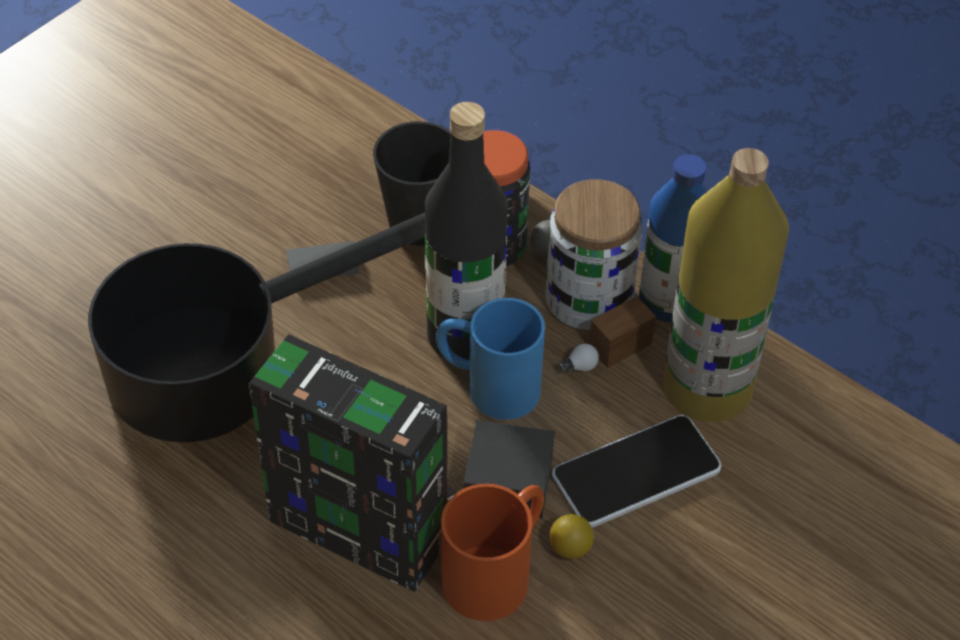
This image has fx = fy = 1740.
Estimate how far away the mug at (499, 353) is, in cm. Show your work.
Real size ≈ 11.3 cm
Endpoints: (480, 308), (525, 414)
Size in pixels = √((525 − 480)² + (414 − 308)²) = 115 px
Distance from the camera = focal length × real size ÷ size in pixels = 1740 × 11.3 ÷ 115 = 171.0 cm
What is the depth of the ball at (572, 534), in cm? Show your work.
Real size ≈ 3.7 cm
Endpoints: (556, 551), (586, 521)
Size in pixels = √((586 − 556)² + (551 − 521)²) = 42 px
Distance from the camera = focal length × real size ÷ size in pixels = 1740 × 3.7 ÷ 42 = 153.3 cm
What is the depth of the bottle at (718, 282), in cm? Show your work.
Real size ≈ 8.5 cm
Endpoints: (679, 275), (774, 294)
Size in pixels = √((774 − 679)² + (294 − 275)²) = 97 px
Distance from the camera = focal length × real size ÷ size in pixels = 1740 × 8.5 ÷ 97 = 152.5 cm
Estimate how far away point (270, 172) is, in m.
1.871
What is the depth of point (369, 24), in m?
2.953
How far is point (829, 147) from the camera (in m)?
2.782
